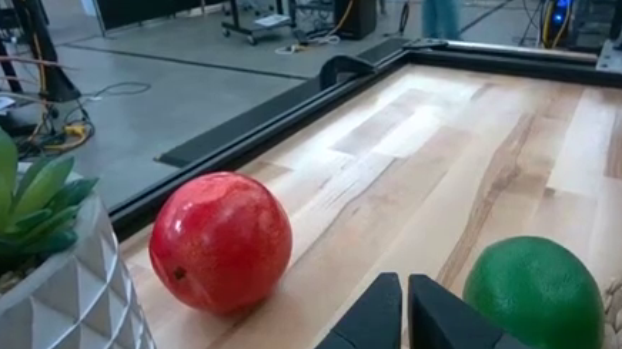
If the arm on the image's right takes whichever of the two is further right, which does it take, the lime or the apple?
The lime.
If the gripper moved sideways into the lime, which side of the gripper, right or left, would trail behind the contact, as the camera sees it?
Left.
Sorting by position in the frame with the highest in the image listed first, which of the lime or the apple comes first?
The apple.
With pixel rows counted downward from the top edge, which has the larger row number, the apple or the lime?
The lime.
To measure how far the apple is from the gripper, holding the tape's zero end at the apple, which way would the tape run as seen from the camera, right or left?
Right.
